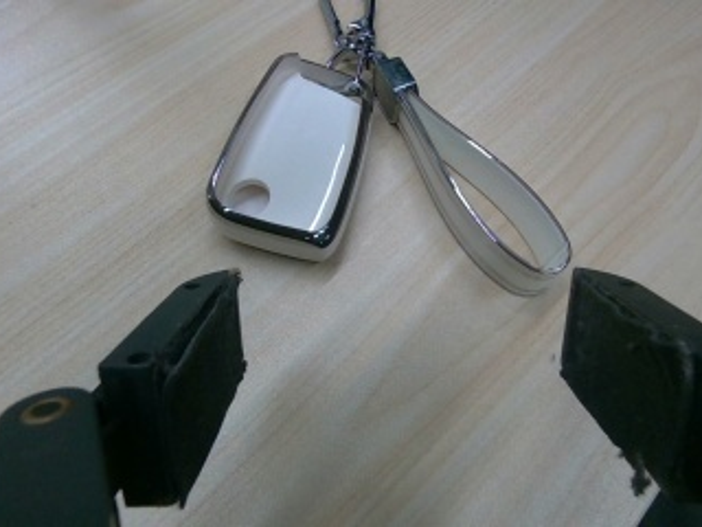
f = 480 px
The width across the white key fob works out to 40 millimetres.
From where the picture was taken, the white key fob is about 144 millimetres away.
